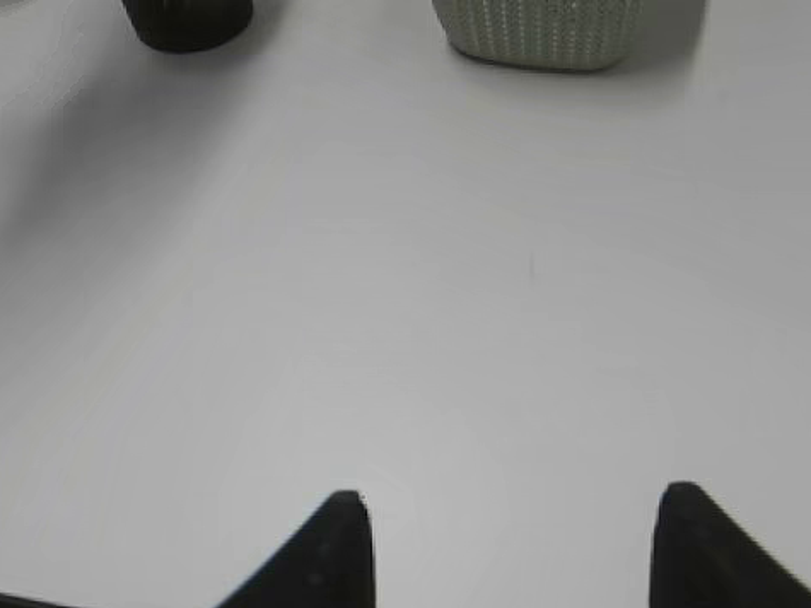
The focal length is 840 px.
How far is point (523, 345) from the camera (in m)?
0.41
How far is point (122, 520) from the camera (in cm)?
36.2
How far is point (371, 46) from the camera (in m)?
0.53
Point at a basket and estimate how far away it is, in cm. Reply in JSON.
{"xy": [567, 35], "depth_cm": 48.6}
